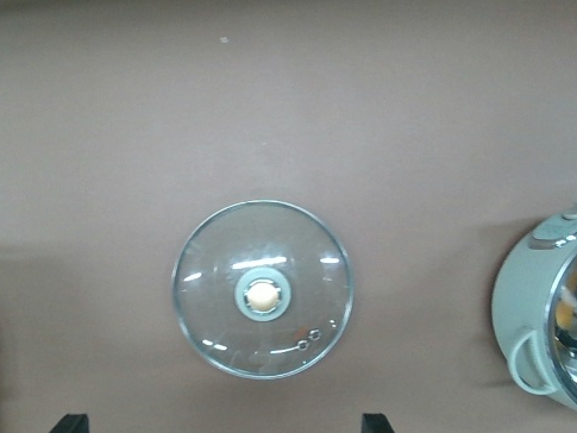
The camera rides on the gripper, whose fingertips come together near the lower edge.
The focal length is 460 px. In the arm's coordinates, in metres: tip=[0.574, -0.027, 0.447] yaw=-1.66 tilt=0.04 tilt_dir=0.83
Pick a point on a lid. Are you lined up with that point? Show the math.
Lid: at (261, 275)
Going straight down, the gripper lands at: (259, 276)
Offset right in the picture ≈ 0.003 m
Offset up in the picture ≈ 0.000 m
Picture right, in the arm's axes = (cos(yaw), sin(yaw)) = (cos(-1.66), sin(-1.66)) = (-0.089, -0.996)
Picture up, in the arm's axes = (-sin(yaw), cos(yaw)) = (0.996, -0.089)
Move = offset right * picture right + offset up * picture up = 0.003 * (-0.089, -0.996) + 0.000 * (0.996, -0.089) = (0.000, -0.003) m
Goal = tip + move = (0.574, -0.027) + (0.000, -0.003) = (0.574, -0.030) m
Distance to move = sqrt(0.000^2 + (-0.003)^2) = 0.003 m
Lined up (within 0.02 m)? 0.003 < 0.02, so yes
